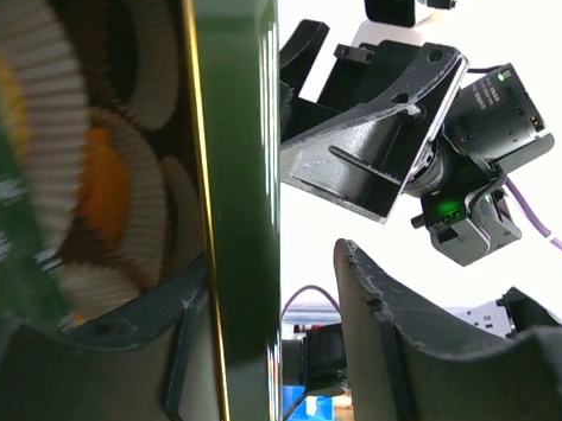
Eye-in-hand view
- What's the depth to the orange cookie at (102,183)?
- Roughly 178 millimeters.
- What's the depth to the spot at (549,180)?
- Roughly 798 millimeters.
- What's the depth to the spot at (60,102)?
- Roughly 151 millimeters.
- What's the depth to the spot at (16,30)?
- Roughly 135 millimeters.
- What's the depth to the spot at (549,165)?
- Roughly 777 millimeters.
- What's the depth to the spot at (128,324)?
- Roughly 77 millimeters.
